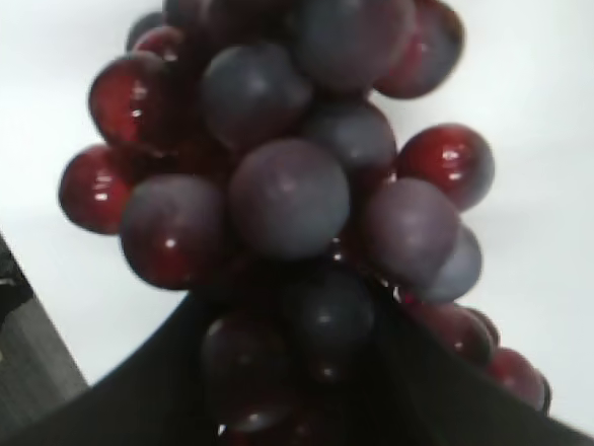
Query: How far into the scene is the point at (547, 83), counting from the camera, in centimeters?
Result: Close to 17.8 cm.
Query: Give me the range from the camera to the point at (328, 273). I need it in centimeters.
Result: 9.2 cm.
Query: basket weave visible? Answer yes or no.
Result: No.
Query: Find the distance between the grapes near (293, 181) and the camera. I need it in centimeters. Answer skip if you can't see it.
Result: Around 7.8 cm.
